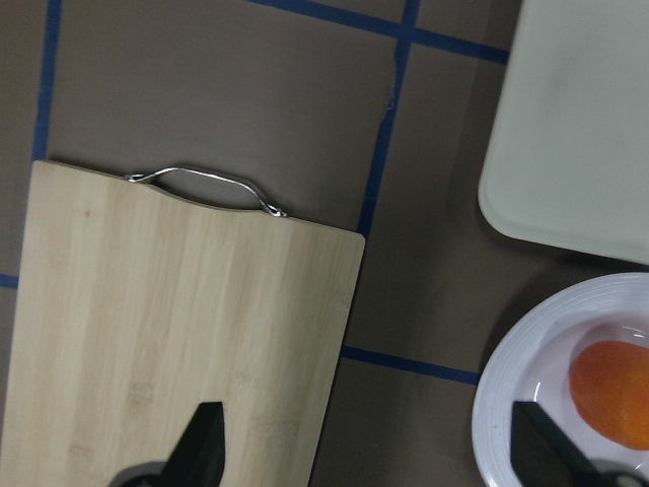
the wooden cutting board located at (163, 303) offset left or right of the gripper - left 14 centimetres
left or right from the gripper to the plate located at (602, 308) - right
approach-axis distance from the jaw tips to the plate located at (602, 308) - 18 centimetres
